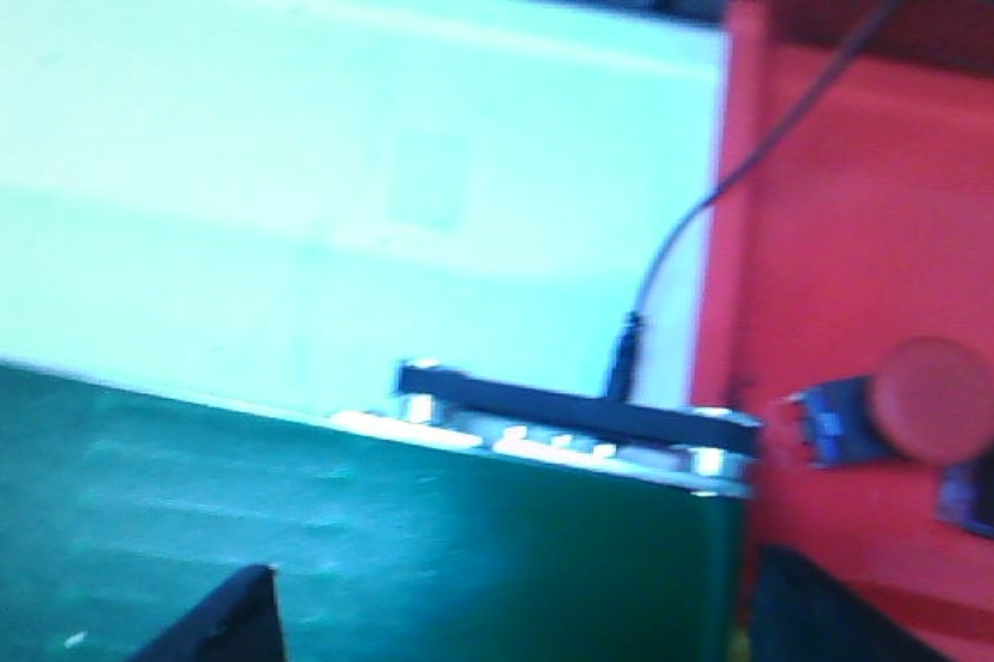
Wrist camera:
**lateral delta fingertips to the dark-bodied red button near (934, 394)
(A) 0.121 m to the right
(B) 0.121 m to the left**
A

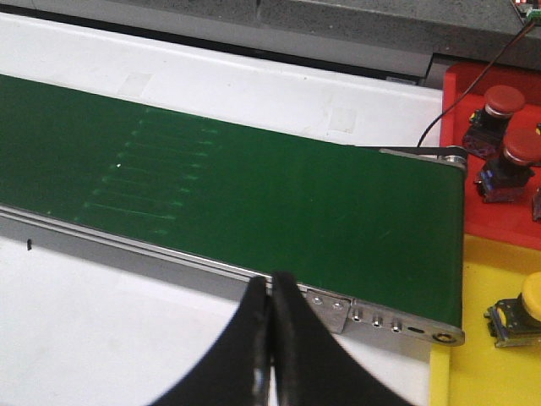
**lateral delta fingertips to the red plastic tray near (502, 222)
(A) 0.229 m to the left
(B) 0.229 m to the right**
B

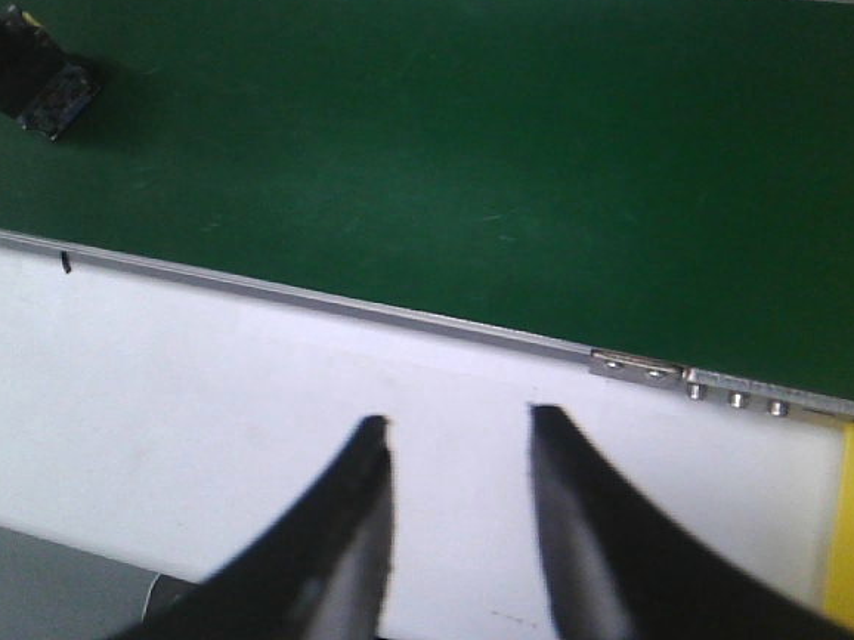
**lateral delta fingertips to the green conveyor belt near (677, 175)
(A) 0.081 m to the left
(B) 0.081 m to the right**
B

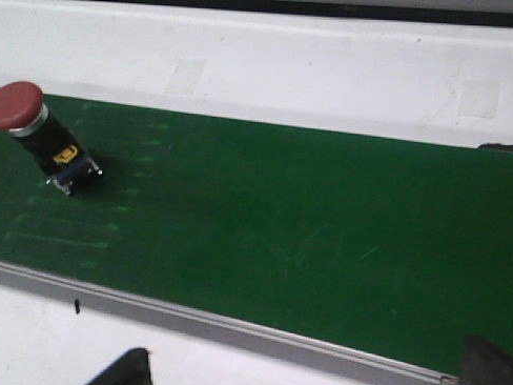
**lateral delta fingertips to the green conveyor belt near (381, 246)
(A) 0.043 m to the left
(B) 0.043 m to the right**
B

